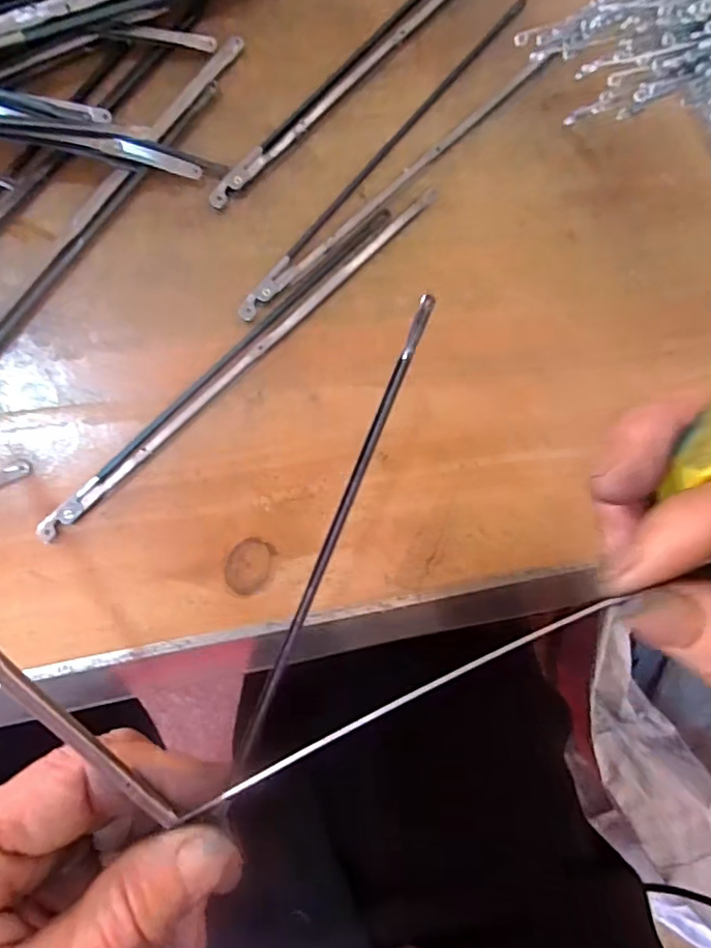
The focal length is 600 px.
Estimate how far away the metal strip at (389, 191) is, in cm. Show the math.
Opposite edges: (239, 314), (551, 55)
Real span ~ 15.3 cm
Span in the image = sqrt((551 - 239)**2 + (314 - 55)**2) = 405 px
Depth = focal length * real span / span in the image = 600 * 15.3 / 405 = 22.7 cm
